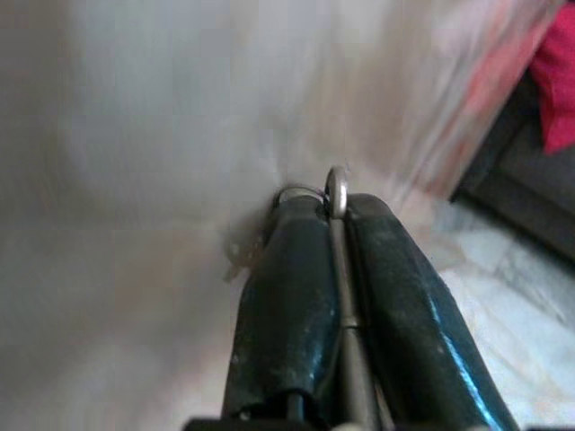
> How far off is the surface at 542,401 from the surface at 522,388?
1.8 in
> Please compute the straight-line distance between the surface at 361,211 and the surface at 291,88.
1.4 in
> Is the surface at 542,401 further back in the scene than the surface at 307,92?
yes
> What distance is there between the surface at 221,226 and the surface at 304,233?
1.0 in
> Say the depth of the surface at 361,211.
3.0 in
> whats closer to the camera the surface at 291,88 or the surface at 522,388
the surface at 291,88
